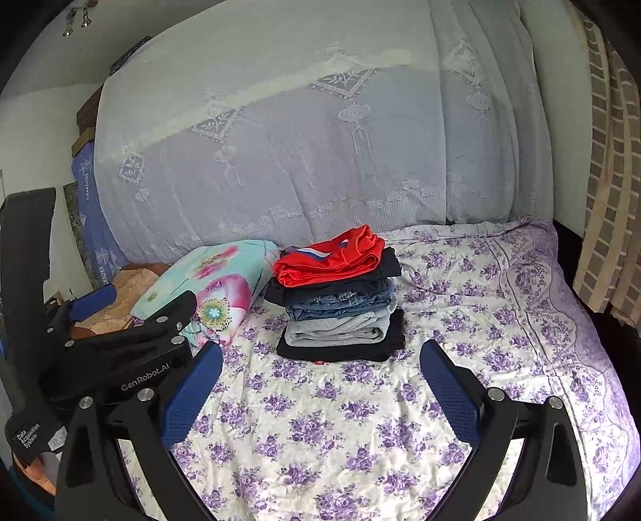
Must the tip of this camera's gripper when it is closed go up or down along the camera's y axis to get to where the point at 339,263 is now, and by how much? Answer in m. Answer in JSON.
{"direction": "up", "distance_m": 0.056}

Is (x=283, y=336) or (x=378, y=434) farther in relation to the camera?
(x=283, y=336)

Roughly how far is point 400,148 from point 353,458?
2.420 feet

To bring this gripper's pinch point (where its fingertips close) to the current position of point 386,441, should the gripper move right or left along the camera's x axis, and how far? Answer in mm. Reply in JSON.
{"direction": "right", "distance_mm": 107}

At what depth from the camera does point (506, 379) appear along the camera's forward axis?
1.208 feet

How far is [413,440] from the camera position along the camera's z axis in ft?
1.077

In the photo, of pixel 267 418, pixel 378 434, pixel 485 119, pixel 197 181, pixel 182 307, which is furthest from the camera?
pixel 197 181

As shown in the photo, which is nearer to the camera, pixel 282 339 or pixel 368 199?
pixel 282 339

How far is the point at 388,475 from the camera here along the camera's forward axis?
0.279 meters

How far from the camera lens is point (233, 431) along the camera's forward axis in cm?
39.0

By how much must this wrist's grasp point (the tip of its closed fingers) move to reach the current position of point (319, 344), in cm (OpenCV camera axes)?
(-0.8, 12.4, 40.9)

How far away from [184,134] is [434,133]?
0.834 metres

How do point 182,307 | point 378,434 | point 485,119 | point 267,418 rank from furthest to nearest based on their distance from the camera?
point 485,119, point 267,418, point 378,434, point 182,307

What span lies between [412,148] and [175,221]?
916 mm

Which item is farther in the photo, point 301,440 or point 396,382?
point 396,382

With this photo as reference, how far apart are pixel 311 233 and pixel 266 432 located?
640 mm

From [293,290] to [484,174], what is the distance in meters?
0.649

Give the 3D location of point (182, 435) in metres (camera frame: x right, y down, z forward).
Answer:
(-0.053, 0.062, 0.068)

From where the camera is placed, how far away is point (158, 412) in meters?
0.062

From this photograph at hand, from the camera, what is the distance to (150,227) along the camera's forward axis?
898 mm

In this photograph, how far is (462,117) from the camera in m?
0.519

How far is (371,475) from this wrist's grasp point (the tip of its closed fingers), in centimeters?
33.1

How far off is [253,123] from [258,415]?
0.814 metres

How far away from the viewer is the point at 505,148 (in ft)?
1.736

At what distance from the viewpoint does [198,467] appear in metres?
0.309

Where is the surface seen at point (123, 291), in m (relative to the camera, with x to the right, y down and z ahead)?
(-0.809, 0.075, 0.764)

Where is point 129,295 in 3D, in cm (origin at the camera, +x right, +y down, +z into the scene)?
(-76.8, 9.1, 76.2)
